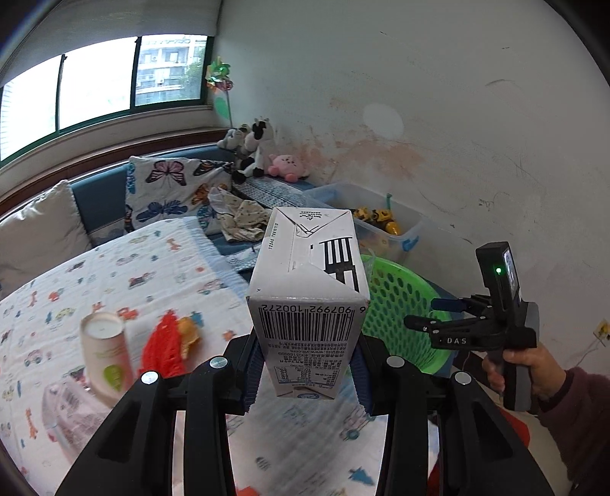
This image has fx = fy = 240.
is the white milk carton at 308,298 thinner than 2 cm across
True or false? False.
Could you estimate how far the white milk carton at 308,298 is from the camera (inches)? 3.1 in.
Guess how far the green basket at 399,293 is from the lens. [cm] 45.2 cm.
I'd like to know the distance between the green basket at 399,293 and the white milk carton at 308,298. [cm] 42.5 cm.
